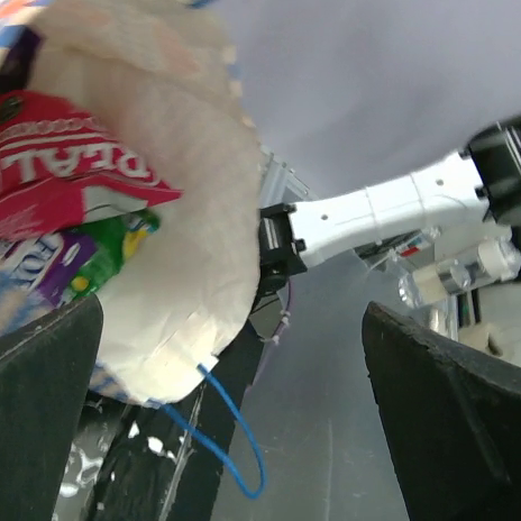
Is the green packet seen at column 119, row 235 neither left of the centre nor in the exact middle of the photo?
no
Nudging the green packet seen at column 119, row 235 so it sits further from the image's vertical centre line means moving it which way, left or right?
left
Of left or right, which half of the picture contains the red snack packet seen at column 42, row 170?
left
